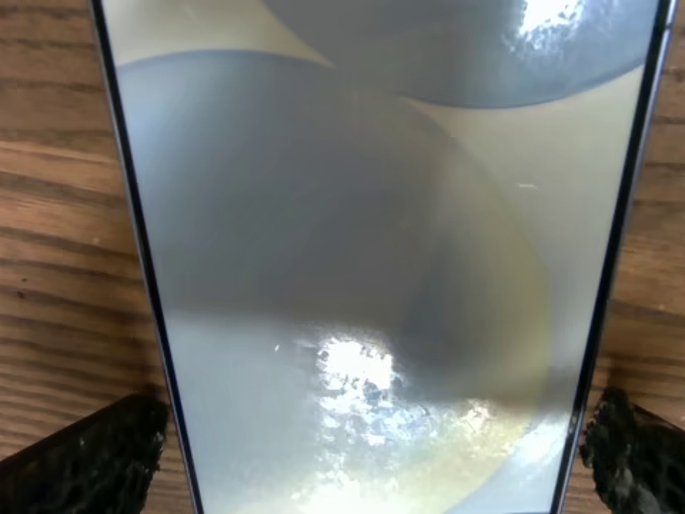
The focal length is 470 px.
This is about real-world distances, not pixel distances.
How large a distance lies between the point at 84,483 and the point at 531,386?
0.080 meters

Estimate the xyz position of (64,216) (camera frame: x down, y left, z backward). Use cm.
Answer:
(-0.7, 4.8, -8.4)

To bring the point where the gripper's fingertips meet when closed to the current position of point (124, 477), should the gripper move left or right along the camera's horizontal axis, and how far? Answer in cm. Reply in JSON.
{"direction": "left", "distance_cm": 4.8}

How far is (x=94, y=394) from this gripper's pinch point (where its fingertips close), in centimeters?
5.8

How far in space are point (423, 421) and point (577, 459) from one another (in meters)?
0.035

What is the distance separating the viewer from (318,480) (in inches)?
3.82

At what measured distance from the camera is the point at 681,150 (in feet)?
0.225

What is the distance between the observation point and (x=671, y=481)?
70mm

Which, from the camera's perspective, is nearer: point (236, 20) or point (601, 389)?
point (236, 20)

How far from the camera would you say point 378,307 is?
83mm

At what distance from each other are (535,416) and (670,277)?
36mm

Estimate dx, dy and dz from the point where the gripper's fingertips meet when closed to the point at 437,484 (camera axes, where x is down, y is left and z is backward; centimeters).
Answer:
(1.4, -1.2, -0.1)

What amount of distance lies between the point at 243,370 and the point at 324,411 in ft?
0.058

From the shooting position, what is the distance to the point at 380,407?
0.298ft

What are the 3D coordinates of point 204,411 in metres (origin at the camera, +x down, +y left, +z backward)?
(0.031, 0.027, -0.094)

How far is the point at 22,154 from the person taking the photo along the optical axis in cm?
8.0

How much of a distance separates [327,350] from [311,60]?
0.050m

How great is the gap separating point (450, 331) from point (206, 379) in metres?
0.047

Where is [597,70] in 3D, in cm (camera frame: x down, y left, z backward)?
(-2.6, -3.6, -6.2)

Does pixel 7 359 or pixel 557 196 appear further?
pixel 7 359

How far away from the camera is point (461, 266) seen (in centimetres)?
7.8

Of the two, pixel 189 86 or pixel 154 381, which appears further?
pixel 154 381

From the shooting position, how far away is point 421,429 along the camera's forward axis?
92 millimetres

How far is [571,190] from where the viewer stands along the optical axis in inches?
2.85
